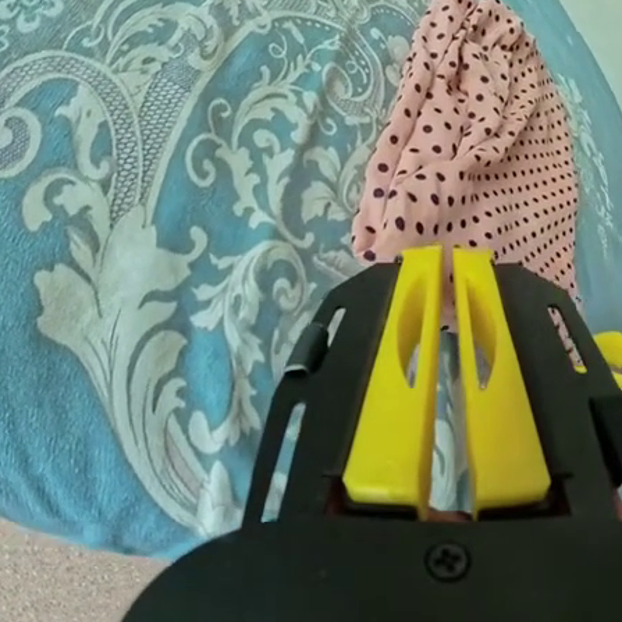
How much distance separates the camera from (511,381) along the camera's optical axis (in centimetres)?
7.3

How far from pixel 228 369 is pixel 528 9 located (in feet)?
2.412

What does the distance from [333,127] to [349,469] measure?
225 mm

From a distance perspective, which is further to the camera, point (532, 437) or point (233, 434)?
point (233, 434)

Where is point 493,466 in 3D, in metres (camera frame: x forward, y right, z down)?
(0.062, 0.031, 0.029)

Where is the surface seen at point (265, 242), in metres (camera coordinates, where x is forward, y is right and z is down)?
(0.200, -0.024, -0.034)

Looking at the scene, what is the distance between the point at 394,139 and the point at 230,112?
0.371ft

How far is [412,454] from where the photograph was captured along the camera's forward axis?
68 millimetres

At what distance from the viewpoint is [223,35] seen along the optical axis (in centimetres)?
20.0

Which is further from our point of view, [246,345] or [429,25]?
[429,25]

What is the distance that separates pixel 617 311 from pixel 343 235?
1.744ft

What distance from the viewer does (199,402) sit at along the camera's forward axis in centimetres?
17.5

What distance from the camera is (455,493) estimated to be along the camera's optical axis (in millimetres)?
232

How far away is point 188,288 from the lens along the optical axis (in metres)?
0.183

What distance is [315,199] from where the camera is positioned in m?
0.226

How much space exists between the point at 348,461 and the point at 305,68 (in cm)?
24.5

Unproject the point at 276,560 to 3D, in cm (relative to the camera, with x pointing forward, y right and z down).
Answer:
(5.5, -0.8, 3.8)

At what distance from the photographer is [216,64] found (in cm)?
19.6

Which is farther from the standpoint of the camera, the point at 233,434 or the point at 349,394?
the point at 233,434

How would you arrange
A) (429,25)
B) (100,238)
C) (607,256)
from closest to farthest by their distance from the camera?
1. (100,238)
2. (429,25)
3. (607,256)

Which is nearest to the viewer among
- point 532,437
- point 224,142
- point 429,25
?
point 532,437

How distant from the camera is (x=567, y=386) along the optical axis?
0.225ft
